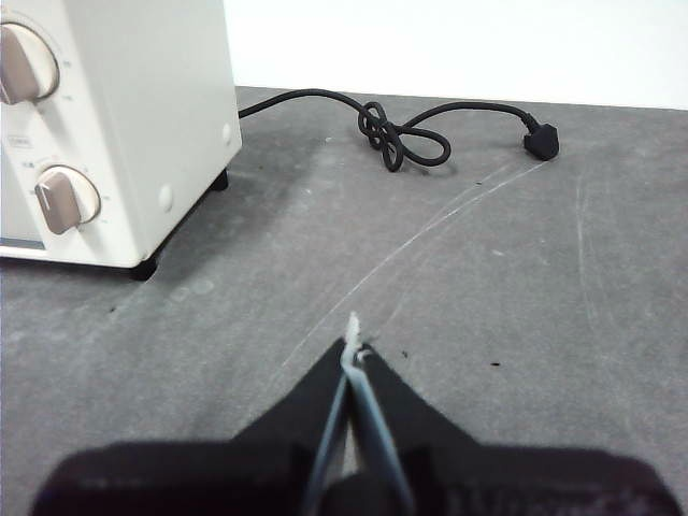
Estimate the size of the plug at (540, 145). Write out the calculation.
Real span ≈ 3.4 cm
Endpoints: (530, 152), (557, 134)
Span in the image = √((557 − 530)² + (152 − 134)²) = 32 px
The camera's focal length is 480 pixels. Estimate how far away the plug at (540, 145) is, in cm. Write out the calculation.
Depth = focal length × real span / span in the image = 480 × 3.4 / 32 = 51.0 cm
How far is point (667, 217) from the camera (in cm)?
42.6
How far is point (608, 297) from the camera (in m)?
0.336
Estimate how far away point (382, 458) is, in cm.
8.5
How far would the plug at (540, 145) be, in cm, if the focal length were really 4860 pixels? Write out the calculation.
Depth = focal length × real span / span in the image = 4860 × 3.4 / 32 = 516.4 cm
